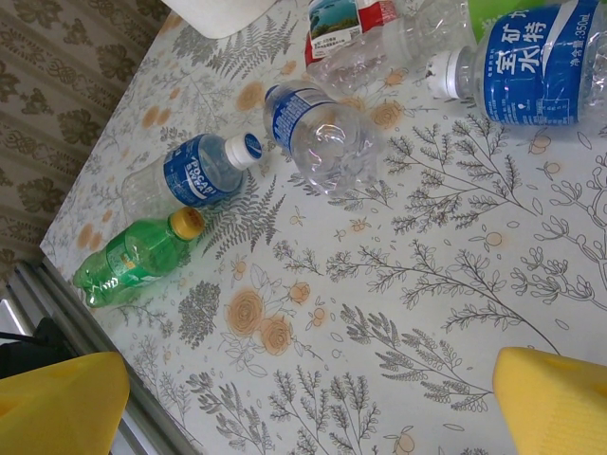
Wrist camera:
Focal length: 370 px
Q1. If I poke the green bottle at column 144, row 253 on its left side, will it slide toward the centre of the photo?
A1. yes

Q2. With x increasing rightward in the image, would sorting the list [the white cap at column 243, row 147, the green bottle at column 144, row 253] by descending x leave it unchanged?
A2. yes

Q3. Measuring distance in pixels from the image's bottom edge, which of the white cap at column 243, row 147 or the green bottle at column 144, row 253 is closer?
A3. the green bottle

